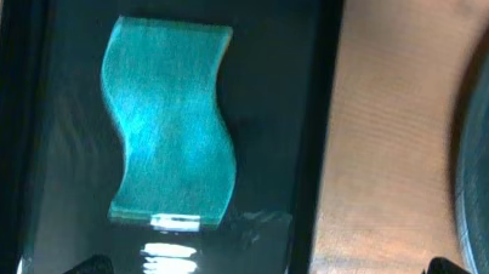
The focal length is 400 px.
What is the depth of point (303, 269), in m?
0.238
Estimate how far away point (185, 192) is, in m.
0.232
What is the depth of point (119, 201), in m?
0.231
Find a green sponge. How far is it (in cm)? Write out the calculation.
Pixel: (163, 53)
Edges: (165, 20), (171, 215)
Size in the image = sqrt((171 - 165)**2 + (215 - 20)**2) = 195 px
Physical size ~ 11.4 cm
Distance = focal length * physical size / size in the image = 400 * 11.4 / 195 = 23.4 cm
